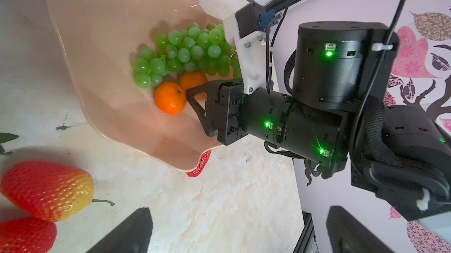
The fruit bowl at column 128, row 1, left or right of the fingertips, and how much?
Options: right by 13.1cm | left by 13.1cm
left by 13.1cm
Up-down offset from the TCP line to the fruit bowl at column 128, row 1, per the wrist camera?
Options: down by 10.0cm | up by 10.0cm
up by 10.0cm
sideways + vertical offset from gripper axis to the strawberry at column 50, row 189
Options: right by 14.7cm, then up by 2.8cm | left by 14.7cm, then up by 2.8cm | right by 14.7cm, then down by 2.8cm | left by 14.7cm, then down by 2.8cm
left by 14.7cm, then down by 2.8cm
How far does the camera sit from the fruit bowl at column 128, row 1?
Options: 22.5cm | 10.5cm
22.5cm
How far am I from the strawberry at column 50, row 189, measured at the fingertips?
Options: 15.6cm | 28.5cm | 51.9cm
15.6cm
